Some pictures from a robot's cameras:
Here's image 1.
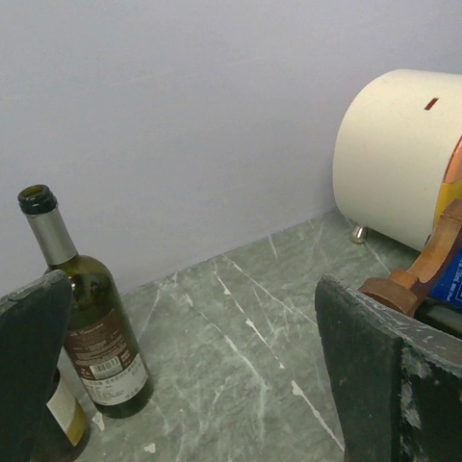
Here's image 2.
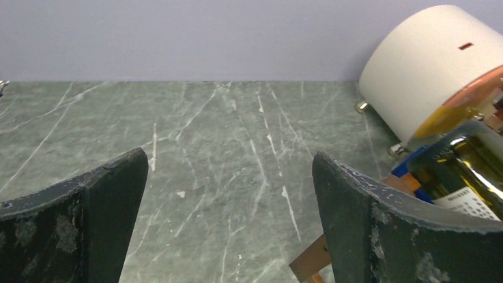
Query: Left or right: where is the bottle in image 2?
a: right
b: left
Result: a: right
